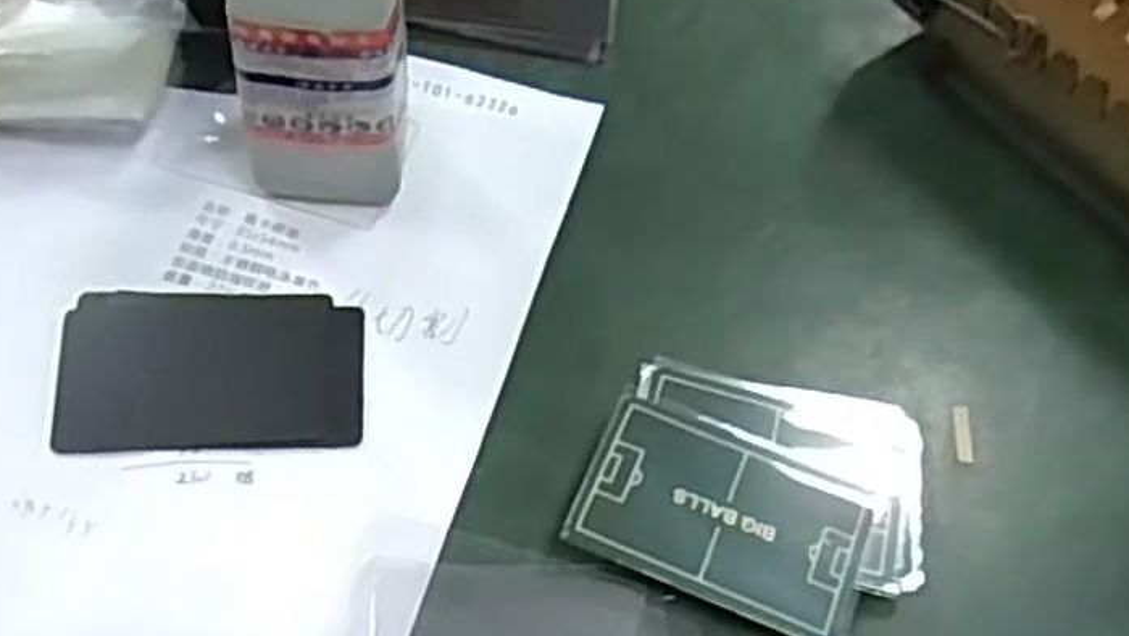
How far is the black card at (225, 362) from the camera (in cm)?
36.5
